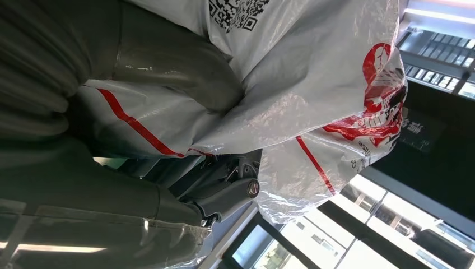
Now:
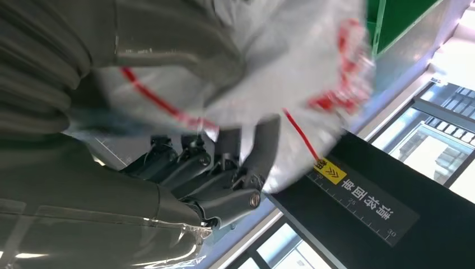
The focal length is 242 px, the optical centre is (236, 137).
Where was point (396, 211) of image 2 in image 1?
[425, 125]
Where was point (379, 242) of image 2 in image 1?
[415, 152]
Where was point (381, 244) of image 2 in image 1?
[417, 153]
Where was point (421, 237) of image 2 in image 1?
[451, 141]
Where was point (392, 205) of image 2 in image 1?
[421, 121]
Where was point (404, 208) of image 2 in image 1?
[432, 121]
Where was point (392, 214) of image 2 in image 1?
[422, 127]
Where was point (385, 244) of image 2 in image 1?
[421, 152]
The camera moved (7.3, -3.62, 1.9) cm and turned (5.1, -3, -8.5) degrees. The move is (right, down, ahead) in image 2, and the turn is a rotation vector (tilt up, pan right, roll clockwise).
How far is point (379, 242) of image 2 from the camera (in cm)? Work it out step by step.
Same point in image 1: (415, 152)
Lens distortion: small
Without the rotation = (415, 152) rotated by (-5.1, 3, 8.5) degrees = (432, 204)
Parallax in x = 432 − 379 = 53 px
Pixels from centre = 432 − 236 = 196 px
Depth = (focal length × move right − pixels from centre × move ahead) ÷ parallax = (242 × 7.3 − 196 × 1.9) ÷ 53 = (1766.6 − 372.4) ÷ 53 = 1394.2 ÷ 53 = 26.3 cm
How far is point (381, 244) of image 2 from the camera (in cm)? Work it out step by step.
Same point in image 1: (417, 153)
Lens distortion: small
Without the rotation = (417, 153) rotated by (-5.1, 3, 8.5) degrees = (434, 205)
Parallax in x = 434 − 381 = 53 px
Pixels from centre = 434 − 236 = 198 px
Depth = (focal length × move right − pixels from centre × move ahead) ÷ parallax = (242 × 7.3 − 198 × 1.9) ÷ 53 = (1766.6 − 376.2) ÷ 53 = 1390.4 ÷ 53 = 26.2 cm
